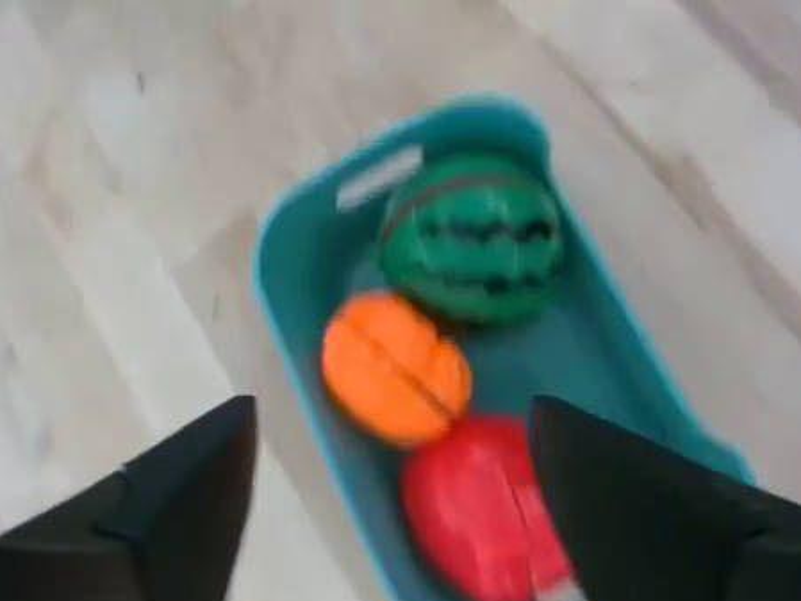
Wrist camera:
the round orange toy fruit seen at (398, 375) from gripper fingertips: 6.9 cm
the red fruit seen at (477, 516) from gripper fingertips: 7.6 cm
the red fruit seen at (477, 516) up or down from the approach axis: down
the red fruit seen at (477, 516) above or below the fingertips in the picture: below
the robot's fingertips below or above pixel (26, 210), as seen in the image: below
